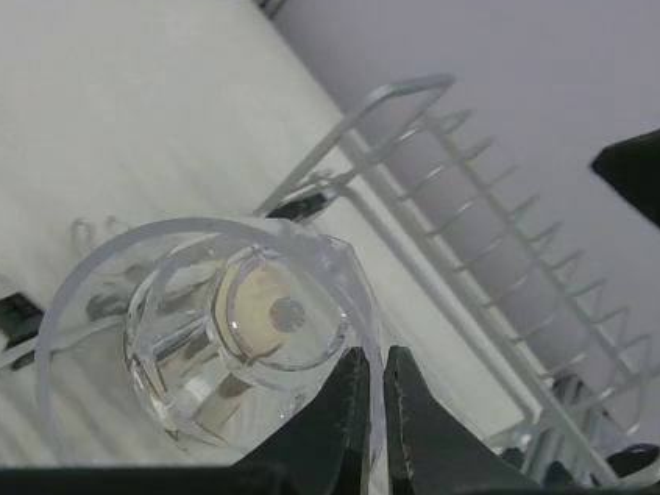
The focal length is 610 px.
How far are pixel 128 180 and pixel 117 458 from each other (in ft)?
0.83

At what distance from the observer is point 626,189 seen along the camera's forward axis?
0.29m

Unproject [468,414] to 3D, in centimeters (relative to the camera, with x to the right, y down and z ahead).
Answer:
(15.6, 18.7, 66.5)

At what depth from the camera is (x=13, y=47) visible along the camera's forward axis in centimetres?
55.6

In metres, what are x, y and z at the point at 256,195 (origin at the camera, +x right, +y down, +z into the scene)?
(-0.076, -0.053, 0.651)

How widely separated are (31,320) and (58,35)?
37.4cm

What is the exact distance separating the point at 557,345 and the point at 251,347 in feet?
2.58

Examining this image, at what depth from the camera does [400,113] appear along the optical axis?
2.968 feet

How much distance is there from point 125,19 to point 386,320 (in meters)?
0.43

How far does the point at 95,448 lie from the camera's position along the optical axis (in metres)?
0.38

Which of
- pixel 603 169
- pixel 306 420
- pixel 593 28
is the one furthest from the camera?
pixel 593 28

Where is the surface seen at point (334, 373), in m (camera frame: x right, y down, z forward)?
(0.001, 0.026, 0.123)

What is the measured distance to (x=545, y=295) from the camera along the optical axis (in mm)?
864

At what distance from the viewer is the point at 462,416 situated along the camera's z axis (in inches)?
25.56

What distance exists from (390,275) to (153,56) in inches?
14.02

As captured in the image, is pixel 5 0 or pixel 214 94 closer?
pixel 5 0

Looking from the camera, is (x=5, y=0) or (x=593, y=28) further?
(x=593, y=28)

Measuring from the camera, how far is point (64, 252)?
1.524 feet

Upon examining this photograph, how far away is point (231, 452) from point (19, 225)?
351mm

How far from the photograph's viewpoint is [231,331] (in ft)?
0.62

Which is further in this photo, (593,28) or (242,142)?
(593,28)

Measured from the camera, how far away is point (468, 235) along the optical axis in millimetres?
895

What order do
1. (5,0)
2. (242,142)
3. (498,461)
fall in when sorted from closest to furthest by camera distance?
1. (498,461)
2. (5,0)
3. (242,142)
